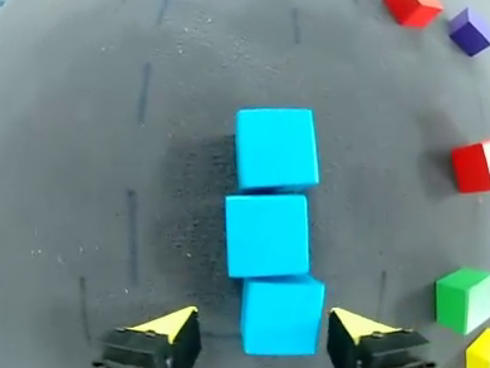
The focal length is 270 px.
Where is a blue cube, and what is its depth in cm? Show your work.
Position in the image: (278, 151)
Endpoints: (236, 149), (317, 149)
Apparent size = 317 − 236 = 81 px
Physical size ≈ 3.0 cm
Depth = focal length × physical size ÷ apparent size = 270 × 3.0 ÷ 81 = 10.0 cm
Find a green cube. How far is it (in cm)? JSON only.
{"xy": [465, 292], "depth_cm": 11.0}
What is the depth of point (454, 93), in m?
0.144
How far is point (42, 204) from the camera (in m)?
0.109
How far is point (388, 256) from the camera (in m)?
0.132
